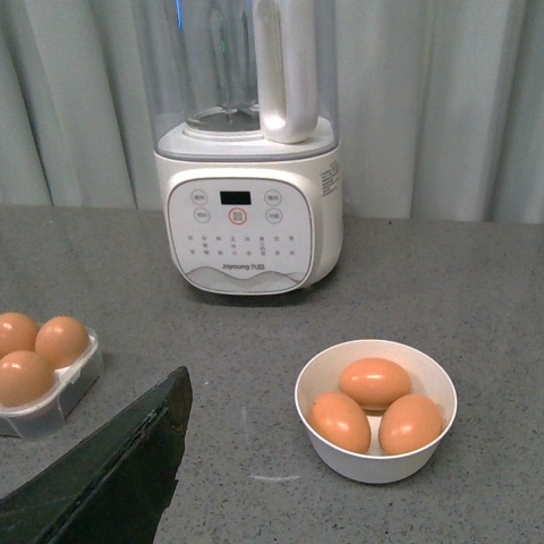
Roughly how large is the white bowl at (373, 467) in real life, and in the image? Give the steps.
Real size ≈ 11.6 cm
Edge pixels: (308, 362), (434, 450)
Size in the image = √((434 − 308)² + (450 − 362)²) = 154 px
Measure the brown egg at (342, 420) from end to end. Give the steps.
Real size ≈ 4.8 cm
Edge pixels: (314, 402), (370, 439)
Size in the image = √((370 − 314)² + (439 − 402)²) = 67 px
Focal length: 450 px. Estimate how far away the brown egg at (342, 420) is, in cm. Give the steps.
Depth = focal length × real size ÷ size in the image = 450 × 4.8 ÷ 67 = 32.2 cm
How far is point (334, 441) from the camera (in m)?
0.312
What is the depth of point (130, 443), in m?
0.075
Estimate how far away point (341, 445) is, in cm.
31.0
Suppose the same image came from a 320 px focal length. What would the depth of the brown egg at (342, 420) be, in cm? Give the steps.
Depth = focal length × real size ÷ size in the image = 320 × 4.8 ÷ 67 = 22.9 cm
